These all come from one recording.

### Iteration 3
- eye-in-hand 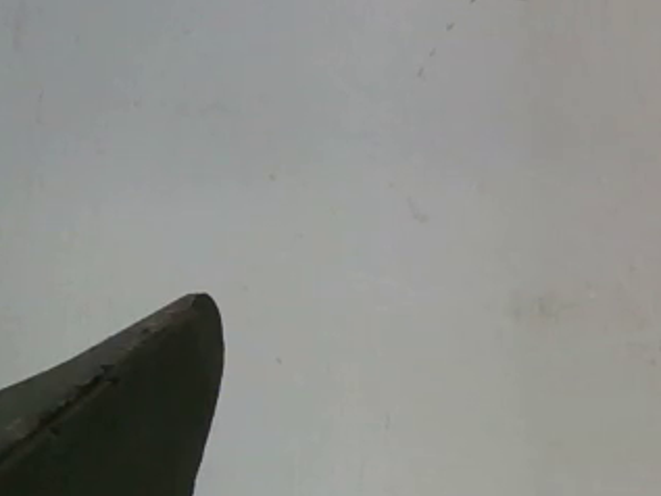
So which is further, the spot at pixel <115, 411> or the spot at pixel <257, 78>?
The spot at pixel <257, 78>.


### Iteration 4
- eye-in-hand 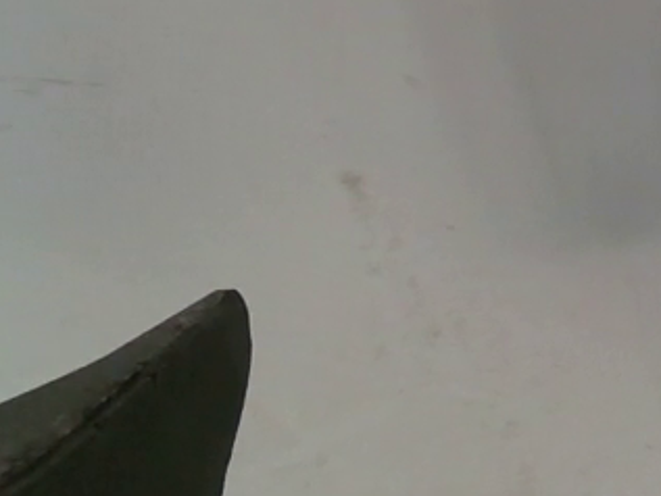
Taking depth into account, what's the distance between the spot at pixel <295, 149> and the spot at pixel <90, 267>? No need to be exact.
10 centimeters.


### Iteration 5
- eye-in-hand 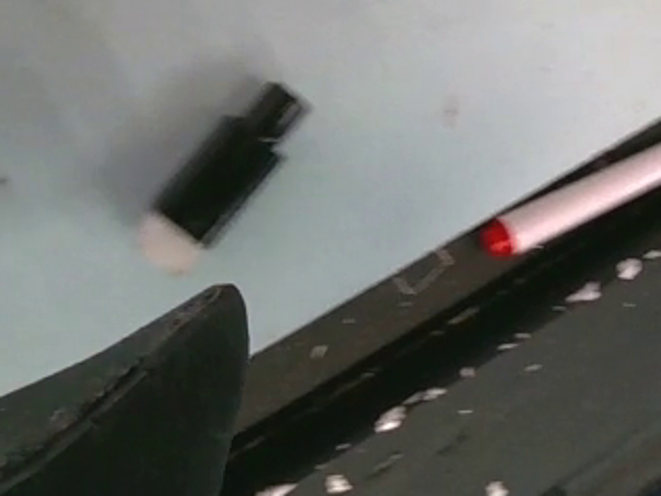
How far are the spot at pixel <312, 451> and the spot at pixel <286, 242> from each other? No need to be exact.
5 centimeters.

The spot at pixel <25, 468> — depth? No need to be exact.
9 centimeters.

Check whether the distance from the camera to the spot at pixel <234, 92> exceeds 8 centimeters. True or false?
True.

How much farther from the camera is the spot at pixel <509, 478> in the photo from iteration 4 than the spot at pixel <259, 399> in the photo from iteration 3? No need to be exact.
6 centimeters.

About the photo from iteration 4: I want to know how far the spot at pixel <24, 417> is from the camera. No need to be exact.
10 centimeters.

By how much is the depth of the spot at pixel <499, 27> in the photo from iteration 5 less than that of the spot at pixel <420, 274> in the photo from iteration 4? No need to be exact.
23 centimeters.

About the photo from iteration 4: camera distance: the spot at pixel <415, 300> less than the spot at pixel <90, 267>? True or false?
False.

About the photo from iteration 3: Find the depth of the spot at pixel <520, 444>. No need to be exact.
37 centimeters.

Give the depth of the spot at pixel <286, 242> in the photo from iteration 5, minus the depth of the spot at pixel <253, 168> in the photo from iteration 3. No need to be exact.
-18 centimeters.

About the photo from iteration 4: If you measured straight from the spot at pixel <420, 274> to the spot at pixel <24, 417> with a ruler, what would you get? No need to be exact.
33 centimeters.

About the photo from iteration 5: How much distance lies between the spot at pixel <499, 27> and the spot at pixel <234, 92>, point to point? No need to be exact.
6 centimeters.

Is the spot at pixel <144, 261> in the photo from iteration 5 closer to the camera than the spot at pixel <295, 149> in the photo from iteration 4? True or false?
True.

